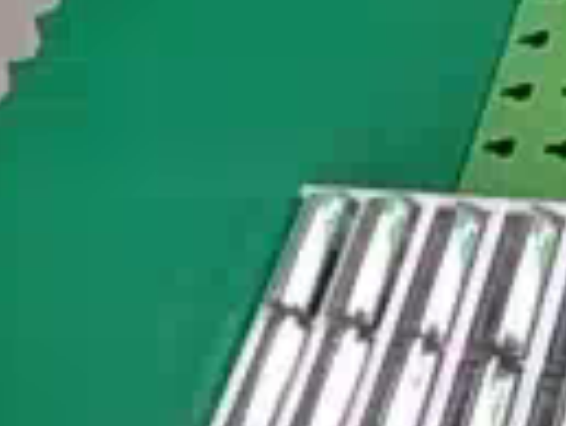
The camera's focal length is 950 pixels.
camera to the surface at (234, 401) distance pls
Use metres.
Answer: The depth is 0.535 m.
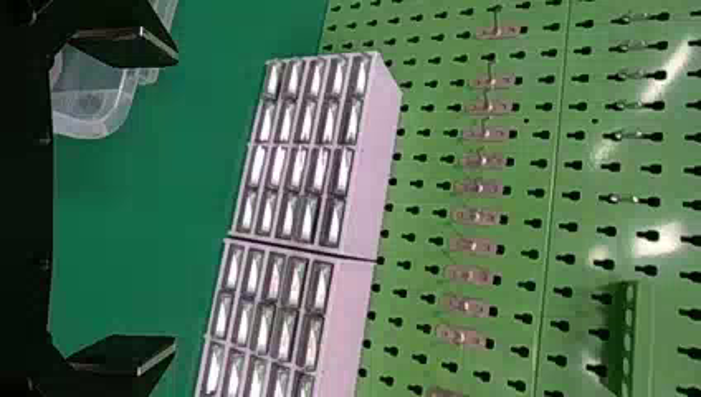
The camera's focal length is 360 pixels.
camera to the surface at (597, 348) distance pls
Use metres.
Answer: The depth is 0.506 m.
